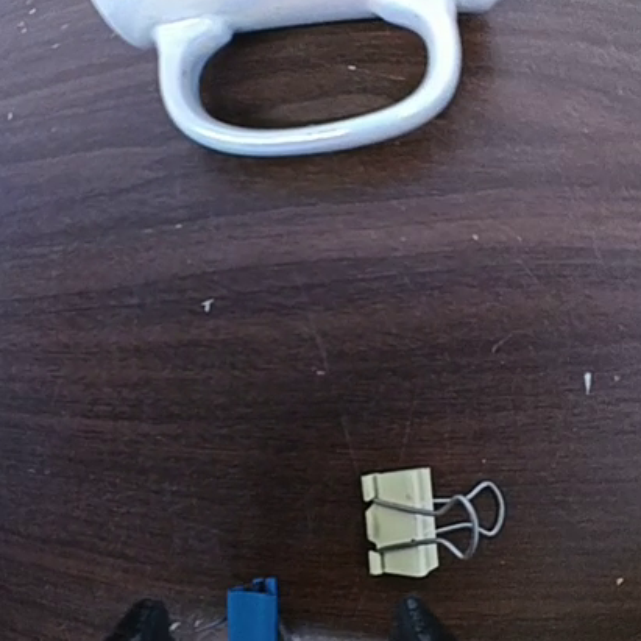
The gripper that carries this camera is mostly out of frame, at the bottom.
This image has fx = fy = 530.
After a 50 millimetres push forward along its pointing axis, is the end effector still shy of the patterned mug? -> Yes
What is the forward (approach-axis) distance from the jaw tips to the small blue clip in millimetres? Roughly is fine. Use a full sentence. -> Projected onto the approach axis, the distance from the fingertips to the small blue clip comes to 17 millimetres.
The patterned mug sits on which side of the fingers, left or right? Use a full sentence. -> In the photo, the patterned mug is found to the left of the gripper.
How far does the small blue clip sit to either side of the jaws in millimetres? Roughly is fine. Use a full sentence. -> Lining my fingers up with the small blue clip takes a sideways move of 5 millimetres left.
